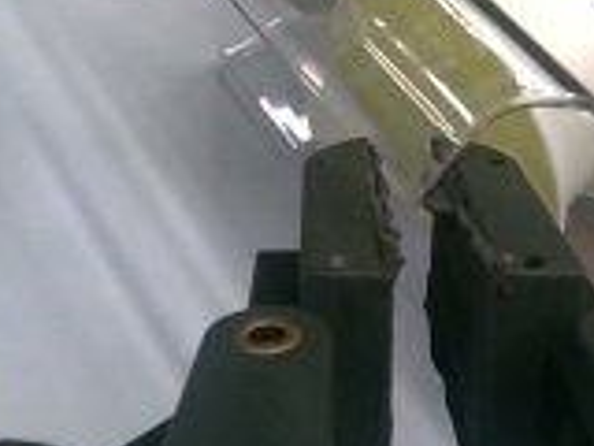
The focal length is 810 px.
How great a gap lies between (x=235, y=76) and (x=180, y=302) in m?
0.067

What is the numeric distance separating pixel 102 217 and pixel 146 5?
0.071 m

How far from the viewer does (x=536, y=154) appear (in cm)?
9.1

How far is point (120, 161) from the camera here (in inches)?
8.04

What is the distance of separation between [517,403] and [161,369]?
119 millimetres

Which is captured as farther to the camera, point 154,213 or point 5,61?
point 5,61

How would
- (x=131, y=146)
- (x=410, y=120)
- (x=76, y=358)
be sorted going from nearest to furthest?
(x=410, y=120) → (x=76, y=358) → (x=131, y=146)

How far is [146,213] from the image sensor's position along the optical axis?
0.646 feet

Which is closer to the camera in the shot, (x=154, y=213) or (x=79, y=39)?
(x=154, y=213)

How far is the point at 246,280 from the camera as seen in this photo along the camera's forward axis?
0.188m

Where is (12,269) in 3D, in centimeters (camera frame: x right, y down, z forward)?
(-6.5, 1.0, 18.9)

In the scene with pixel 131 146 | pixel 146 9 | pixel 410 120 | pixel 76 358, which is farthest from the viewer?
pixel 146 9

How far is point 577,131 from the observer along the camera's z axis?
0.090 meters

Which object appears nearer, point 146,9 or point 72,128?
point 72,128

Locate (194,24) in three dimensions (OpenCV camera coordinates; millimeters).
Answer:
(-29, -57, 228)

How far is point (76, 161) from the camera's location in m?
0.204

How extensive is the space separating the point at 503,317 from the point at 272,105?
0.153m

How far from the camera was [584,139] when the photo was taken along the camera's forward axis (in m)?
0.090

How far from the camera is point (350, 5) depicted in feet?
0.348

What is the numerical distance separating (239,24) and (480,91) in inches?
5.63

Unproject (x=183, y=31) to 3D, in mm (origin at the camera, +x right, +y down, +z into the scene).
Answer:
(-32, -54, 226)

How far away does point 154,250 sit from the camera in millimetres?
192
